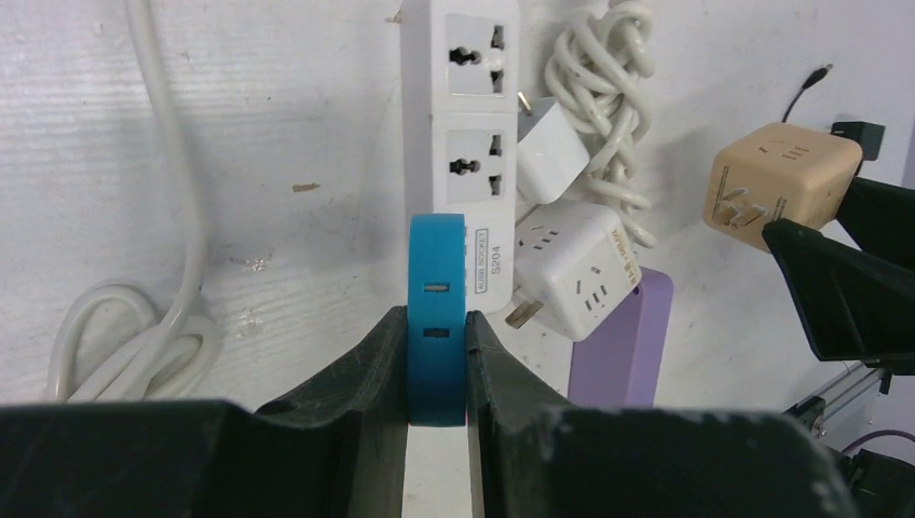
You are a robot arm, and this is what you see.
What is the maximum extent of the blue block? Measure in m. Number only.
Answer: 0.060
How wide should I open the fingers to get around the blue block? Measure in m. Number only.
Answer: 0.016
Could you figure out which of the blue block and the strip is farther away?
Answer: strip
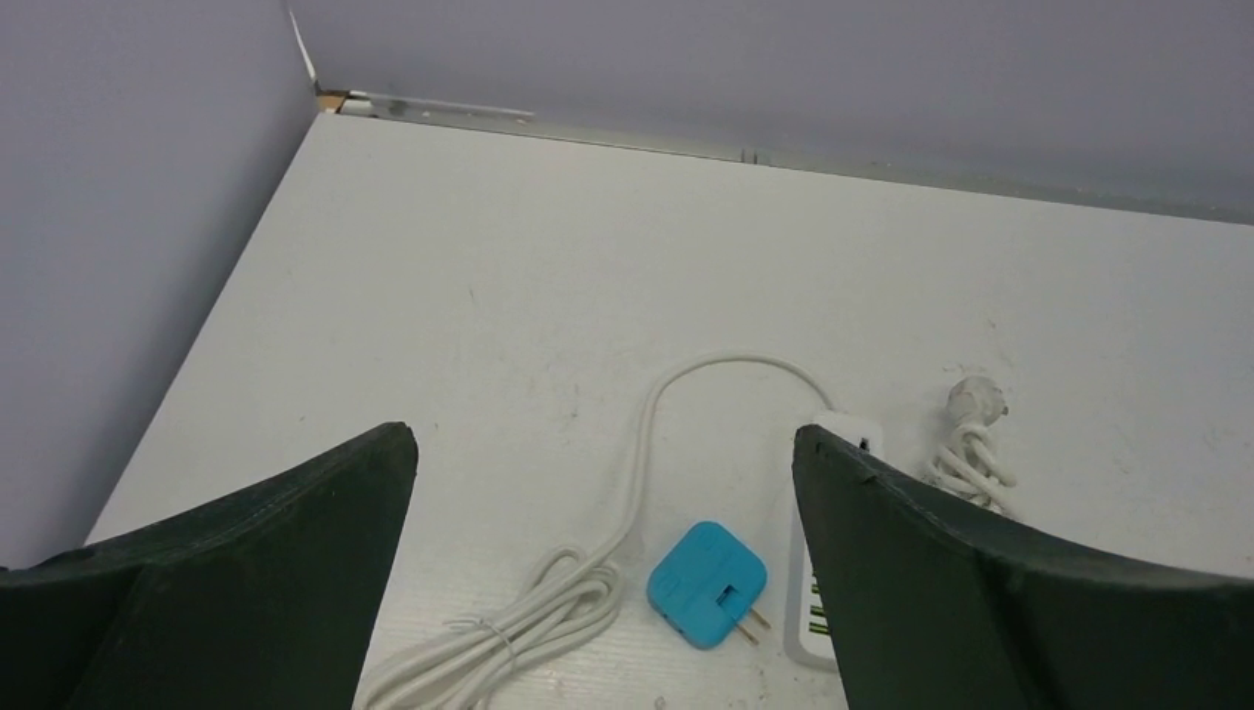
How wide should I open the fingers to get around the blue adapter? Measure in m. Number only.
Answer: 0.057
